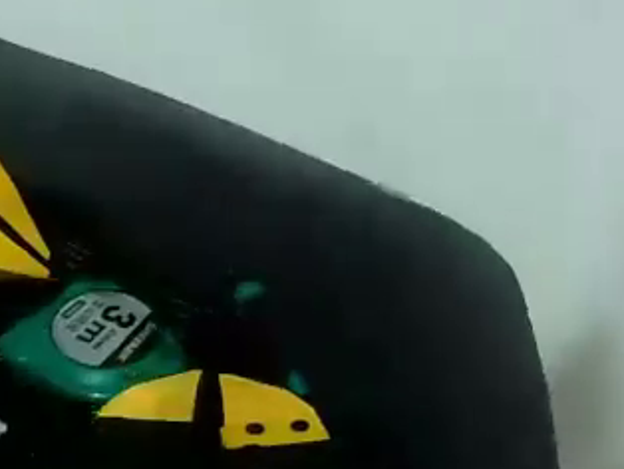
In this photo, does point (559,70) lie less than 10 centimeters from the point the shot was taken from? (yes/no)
no
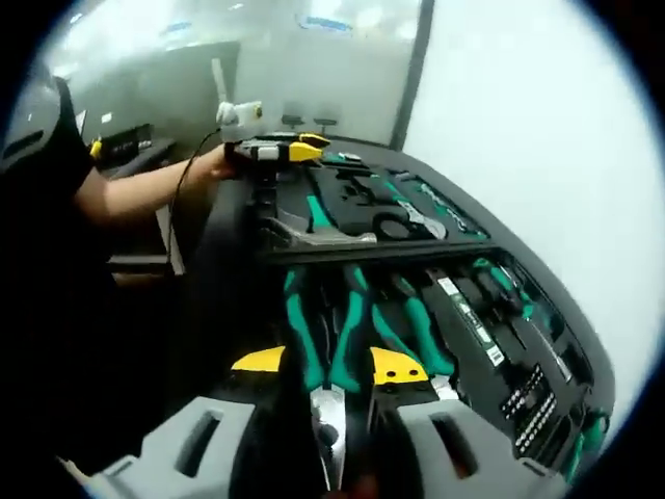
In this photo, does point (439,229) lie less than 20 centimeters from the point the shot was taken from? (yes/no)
no
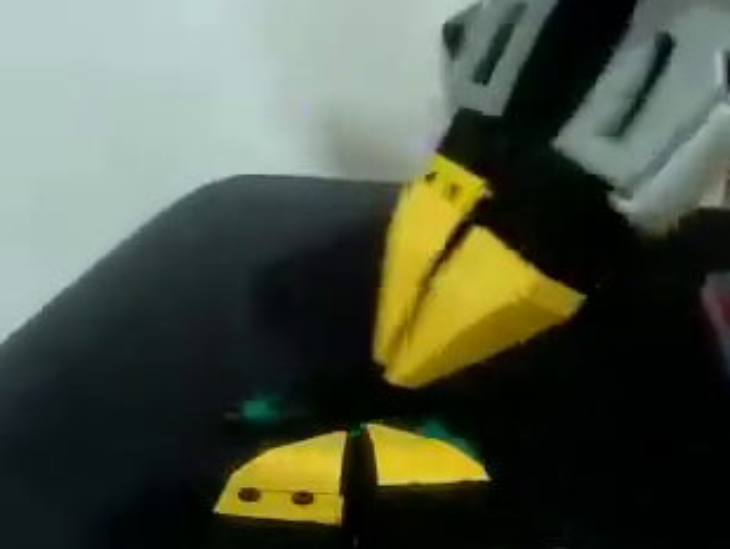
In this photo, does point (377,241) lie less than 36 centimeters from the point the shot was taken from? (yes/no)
yes
